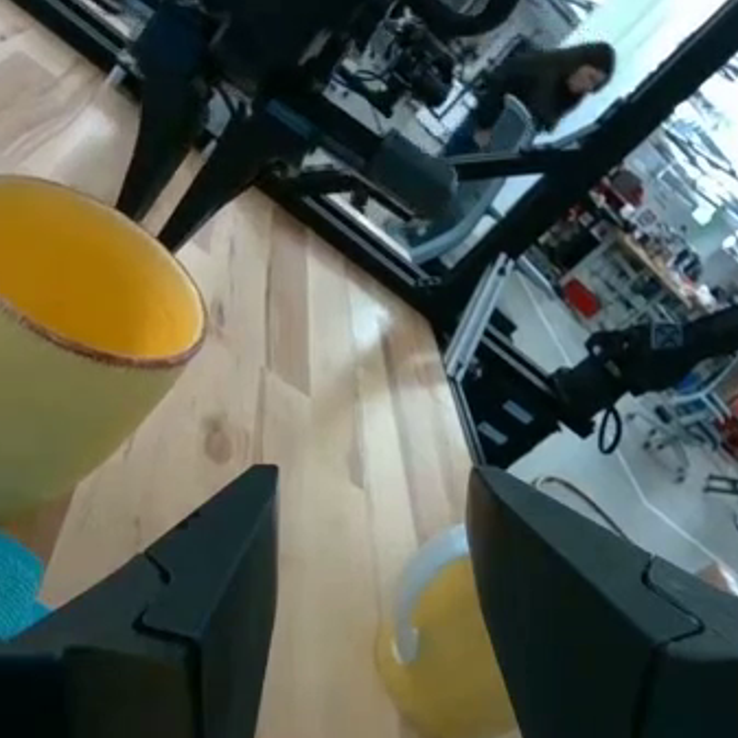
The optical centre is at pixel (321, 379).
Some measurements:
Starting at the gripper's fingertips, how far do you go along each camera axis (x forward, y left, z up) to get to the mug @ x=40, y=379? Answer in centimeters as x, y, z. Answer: (11.3, 9.8, 1.9)
